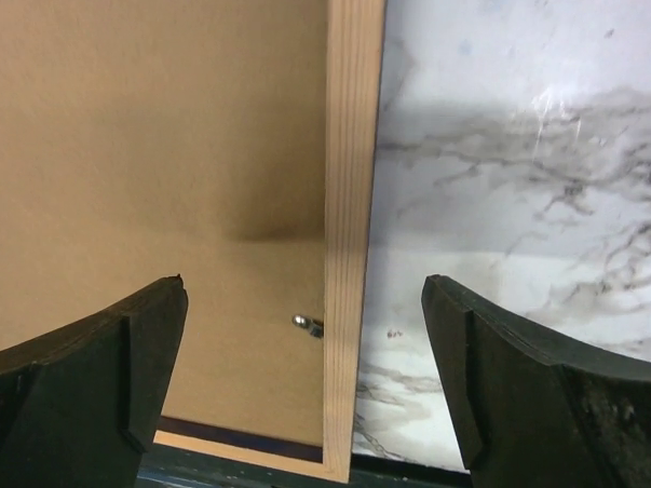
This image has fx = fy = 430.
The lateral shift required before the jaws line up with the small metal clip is 0.3 centimeters to the right.
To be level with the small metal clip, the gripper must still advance 1.1 centimeters.
